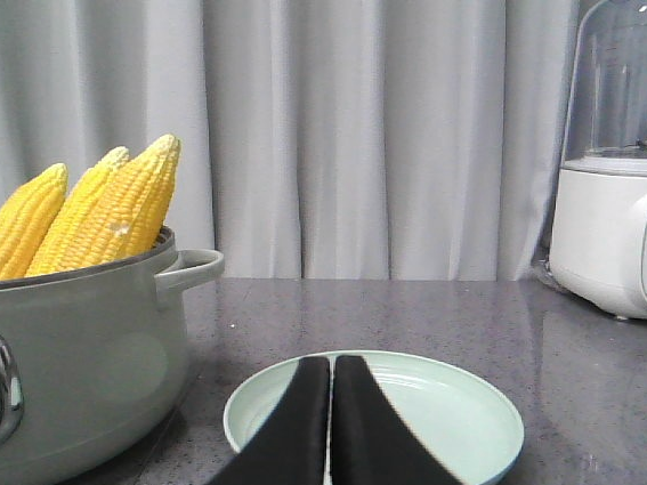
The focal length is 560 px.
[request] vector from the fingertips to the corn, camera axes (x right, y down, z forward), in cm?
[reply] (-24.8, -3.4, 30.7)
